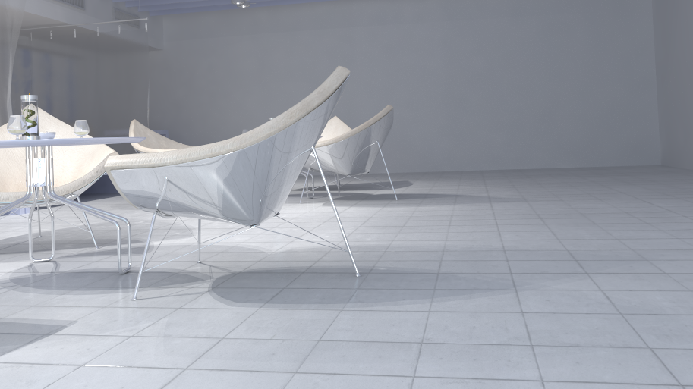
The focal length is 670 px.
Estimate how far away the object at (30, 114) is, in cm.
269.4
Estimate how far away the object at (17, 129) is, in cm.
243.5
